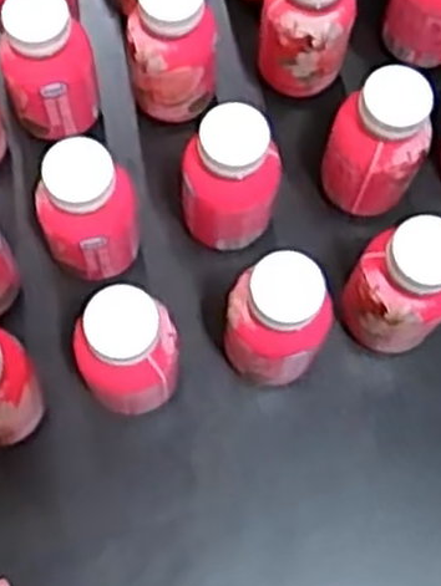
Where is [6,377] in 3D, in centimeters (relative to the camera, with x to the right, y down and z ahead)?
(-11.5, 4.5, 52.0)

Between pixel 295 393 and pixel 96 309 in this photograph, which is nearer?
pixel 96 309

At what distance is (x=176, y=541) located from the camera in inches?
23.74

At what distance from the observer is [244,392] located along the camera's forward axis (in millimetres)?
631

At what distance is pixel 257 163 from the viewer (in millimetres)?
540

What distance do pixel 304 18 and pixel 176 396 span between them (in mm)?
255

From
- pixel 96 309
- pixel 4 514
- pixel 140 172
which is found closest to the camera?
pixel 96 309

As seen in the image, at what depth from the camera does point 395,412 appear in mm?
636

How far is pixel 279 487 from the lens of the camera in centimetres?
61.3

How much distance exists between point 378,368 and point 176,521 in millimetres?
163

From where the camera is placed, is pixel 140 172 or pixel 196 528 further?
pixel 140 172

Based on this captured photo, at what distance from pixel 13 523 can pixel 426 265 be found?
295mm

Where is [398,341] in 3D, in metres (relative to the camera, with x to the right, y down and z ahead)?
(0.109, 0.029, 0.601)

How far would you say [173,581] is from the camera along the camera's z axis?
1.956 feet

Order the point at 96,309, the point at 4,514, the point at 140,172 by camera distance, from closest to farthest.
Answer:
the point at 96,309 → the point at 4,514 → the point at 140,172

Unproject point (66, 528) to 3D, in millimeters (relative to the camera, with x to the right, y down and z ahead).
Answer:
(-95, 143, 602)

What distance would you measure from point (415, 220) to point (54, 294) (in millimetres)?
231

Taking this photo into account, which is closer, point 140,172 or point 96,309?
point 96,309

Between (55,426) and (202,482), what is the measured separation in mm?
98

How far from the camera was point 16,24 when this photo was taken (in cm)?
55.7

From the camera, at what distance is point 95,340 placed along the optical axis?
50.3cm

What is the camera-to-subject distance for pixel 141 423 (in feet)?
2.037

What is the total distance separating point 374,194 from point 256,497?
20.4 centimetres
